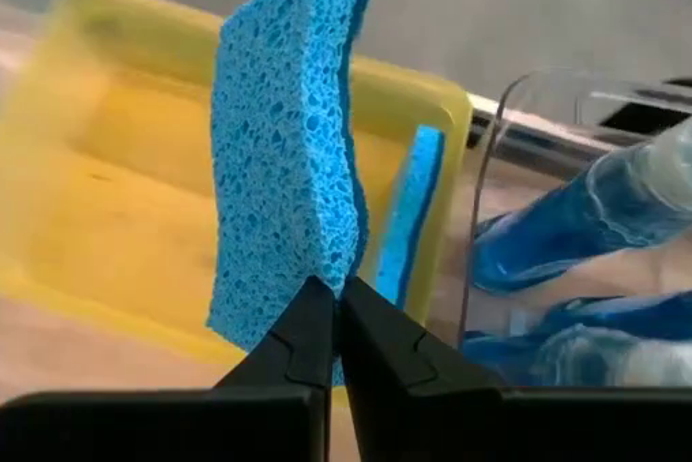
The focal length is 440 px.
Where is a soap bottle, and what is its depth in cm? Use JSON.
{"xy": [647, 191], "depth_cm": 15.0}
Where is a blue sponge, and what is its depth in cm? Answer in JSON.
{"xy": [290, 196], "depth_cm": 11.1}
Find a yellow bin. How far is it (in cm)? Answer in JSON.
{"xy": [75, 229], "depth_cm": 29.0}
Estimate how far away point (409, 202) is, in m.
0.233
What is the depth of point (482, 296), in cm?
27.4
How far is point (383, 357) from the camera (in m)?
0.067
